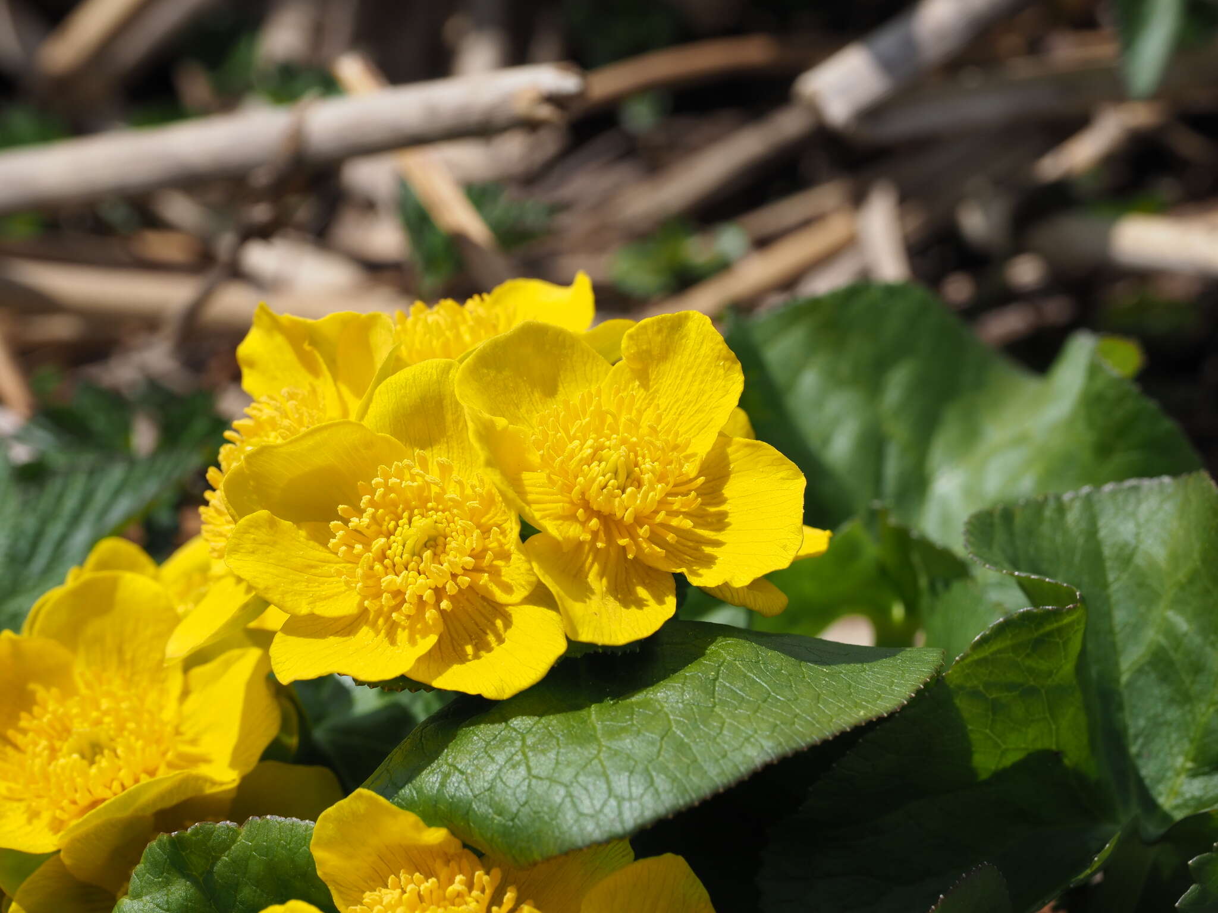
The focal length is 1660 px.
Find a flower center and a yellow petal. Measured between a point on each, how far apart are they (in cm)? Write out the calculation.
Flower center: at (419, 541), depth ≈ 19.2 cm
Yellow petal: at (310, 471), depth ≈ 19.6 cm
Difference in the image plane ≈ 1.6 cm
Depth difference = 19.6 − 19.2 = 0.4 cm
Straight-line distance = √(difference in the image plane² + depth difference²) = √(1.6² + 0.4²) = 1.6 cm
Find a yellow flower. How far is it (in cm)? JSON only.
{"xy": [630, 468], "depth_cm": 19.5}
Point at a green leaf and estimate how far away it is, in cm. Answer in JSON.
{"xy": [639, 734], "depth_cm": 18.7}
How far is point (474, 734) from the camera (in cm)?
19.2
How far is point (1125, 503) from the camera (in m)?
0.230
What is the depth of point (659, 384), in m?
0.201
